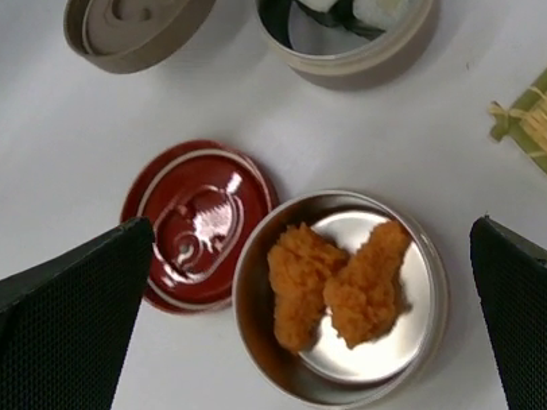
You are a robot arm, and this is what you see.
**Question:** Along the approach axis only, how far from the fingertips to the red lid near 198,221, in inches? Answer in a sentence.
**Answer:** Measured along the approach axis, the fingertips are short of the red lid near 198,221 by 4.6 in.

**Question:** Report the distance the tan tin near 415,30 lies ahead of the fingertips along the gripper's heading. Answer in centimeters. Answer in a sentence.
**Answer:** The remaining forward travel before the fingers are even with the tan tin near 415,30 is 17.3 cm.

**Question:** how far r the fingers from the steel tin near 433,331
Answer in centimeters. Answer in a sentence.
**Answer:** Measured from the fingertips, the steel tin near 433,331 is 13.8 cm away.

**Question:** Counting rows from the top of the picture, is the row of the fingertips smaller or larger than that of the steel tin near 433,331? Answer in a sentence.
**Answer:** The row number is smaller for the fingertips.

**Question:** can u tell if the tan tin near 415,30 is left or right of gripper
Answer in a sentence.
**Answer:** To center on the tan tin near 415,30, the arm must translate right.

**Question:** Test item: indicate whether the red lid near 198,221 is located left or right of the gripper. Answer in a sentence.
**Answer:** Relative to my fingers, the red lid near 198,221 is on my left.

